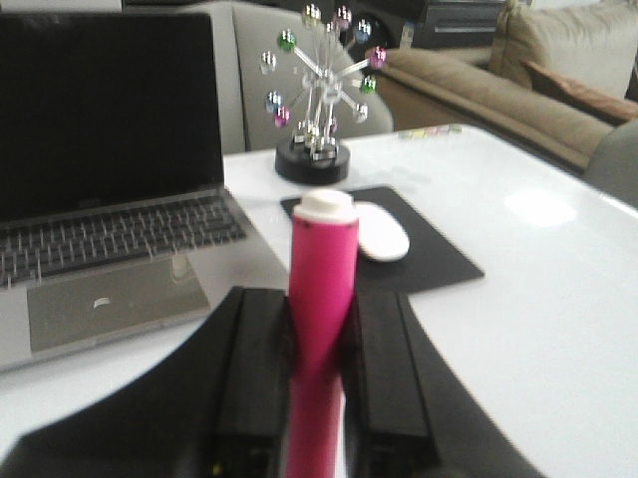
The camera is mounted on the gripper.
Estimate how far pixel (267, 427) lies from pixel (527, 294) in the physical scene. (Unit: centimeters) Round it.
I get 49 cm.
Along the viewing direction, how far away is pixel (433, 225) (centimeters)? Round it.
Close to 60 cm.
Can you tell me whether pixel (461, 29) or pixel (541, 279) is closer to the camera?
Pixel (541, 279) is closer.
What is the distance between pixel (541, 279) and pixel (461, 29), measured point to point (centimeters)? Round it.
Best guess: 158 cm.
